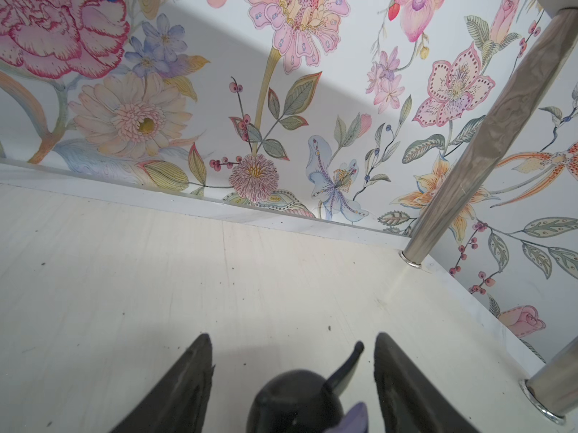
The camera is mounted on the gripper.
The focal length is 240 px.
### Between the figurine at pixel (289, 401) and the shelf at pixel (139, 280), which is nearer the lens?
the figurine

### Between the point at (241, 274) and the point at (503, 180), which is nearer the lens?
the point at (241, 274)

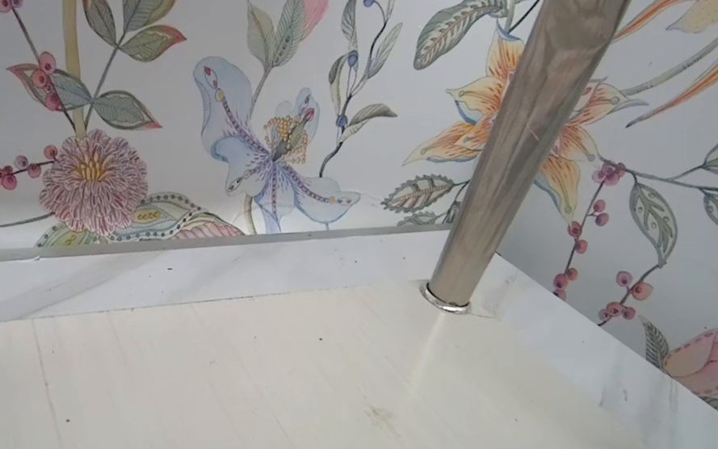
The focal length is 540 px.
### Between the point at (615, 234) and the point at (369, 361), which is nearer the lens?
the point at (369, 361)

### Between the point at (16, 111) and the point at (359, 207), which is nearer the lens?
the point at (16, 111)

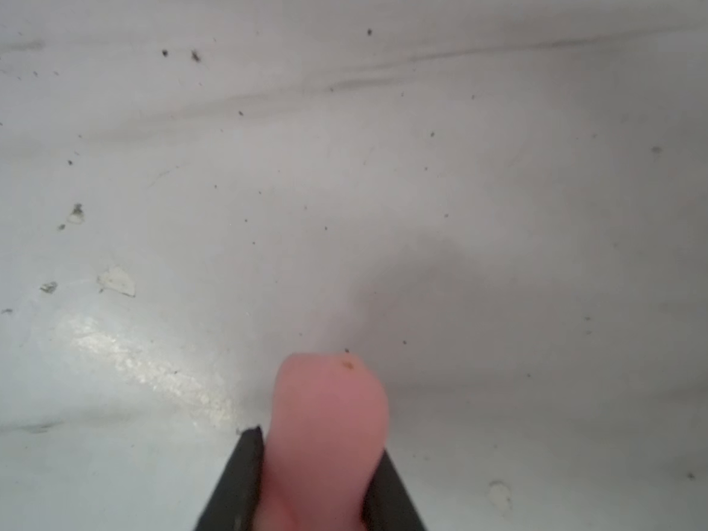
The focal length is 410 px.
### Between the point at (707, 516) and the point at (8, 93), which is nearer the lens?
the point at (8, 93)

